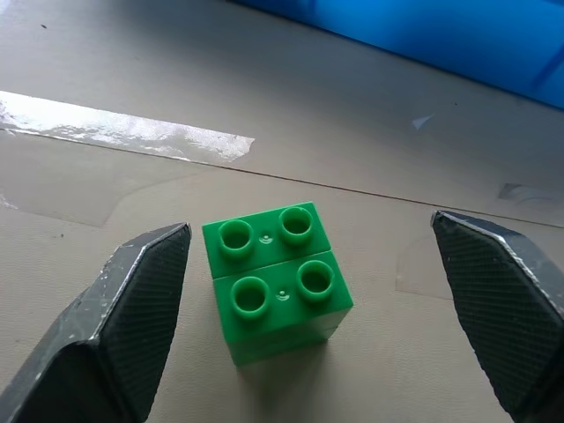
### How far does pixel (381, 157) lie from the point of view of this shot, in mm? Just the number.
166

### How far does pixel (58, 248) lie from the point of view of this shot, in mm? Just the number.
128

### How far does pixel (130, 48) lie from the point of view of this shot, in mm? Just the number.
188

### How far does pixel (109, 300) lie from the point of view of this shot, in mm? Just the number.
63

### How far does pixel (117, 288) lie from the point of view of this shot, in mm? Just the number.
65

